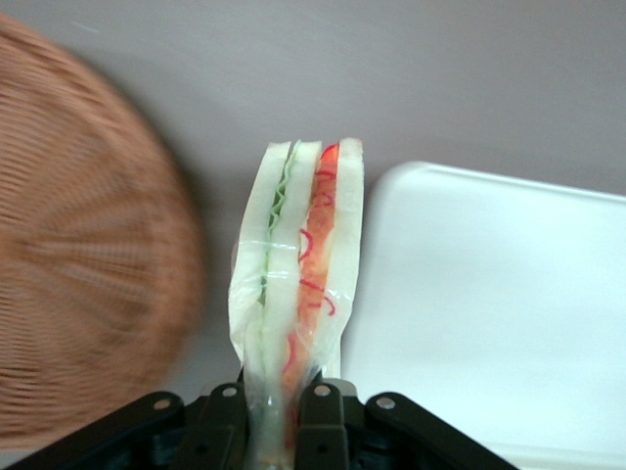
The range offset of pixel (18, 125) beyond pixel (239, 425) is one hundred forty-eight millimetres.
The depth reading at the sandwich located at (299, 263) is one hundred fifty-three millimetres.
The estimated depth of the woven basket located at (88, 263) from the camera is two hundred seventy-eight millimetres.
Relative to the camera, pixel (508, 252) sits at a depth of three hundred three millimetres.
